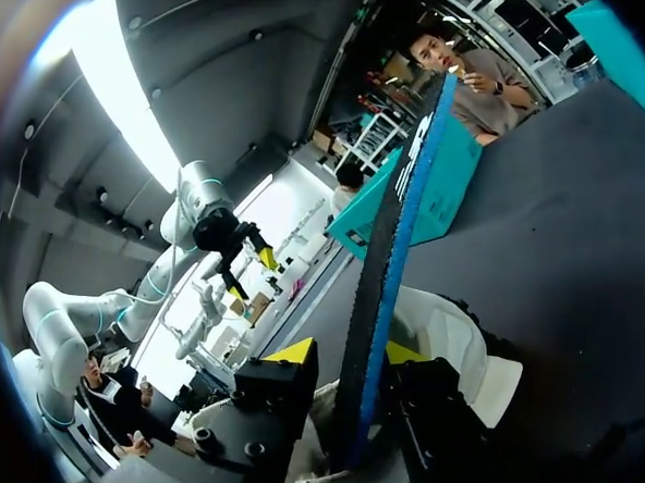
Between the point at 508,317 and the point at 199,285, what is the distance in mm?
1515

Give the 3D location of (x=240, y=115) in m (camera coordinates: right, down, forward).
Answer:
(-1.563, -2.312, 3.573)

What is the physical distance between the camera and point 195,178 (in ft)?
1.59

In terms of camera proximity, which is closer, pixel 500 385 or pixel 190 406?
pixel 500 385

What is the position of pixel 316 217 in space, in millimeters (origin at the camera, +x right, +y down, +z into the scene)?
(-118, -473, 4411)

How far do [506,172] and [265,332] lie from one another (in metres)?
1.62

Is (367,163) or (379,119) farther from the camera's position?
(367,163)

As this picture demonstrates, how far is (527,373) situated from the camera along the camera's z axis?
88mm

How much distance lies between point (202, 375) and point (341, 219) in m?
2.04

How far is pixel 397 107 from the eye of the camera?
289.3cm

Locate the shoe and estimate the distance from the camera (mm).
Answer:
[463,336], 106 mm

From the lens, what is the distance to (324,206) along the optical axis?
453.1 centimetres

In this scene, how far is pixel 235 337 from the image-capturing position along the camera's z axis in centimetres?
420.7

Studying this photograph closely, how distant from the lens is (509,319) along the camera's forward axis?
5.37 inches

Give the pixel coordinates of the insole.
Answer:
(401, 206)

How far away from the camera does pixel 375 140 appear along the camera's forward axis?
11.503ft

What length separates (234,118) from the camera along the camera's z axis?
350.5cm

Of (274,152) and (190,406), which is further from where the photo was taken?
(274,152)

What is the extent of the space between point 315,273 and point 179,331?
1.26 metres
